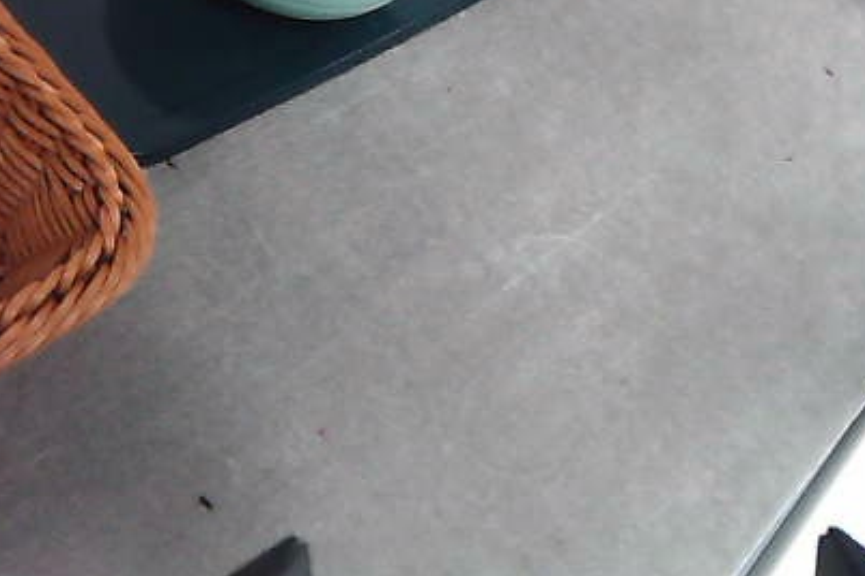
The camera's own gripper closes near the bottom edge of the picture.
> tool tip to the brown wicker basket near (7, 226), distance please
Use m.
0.247 meters
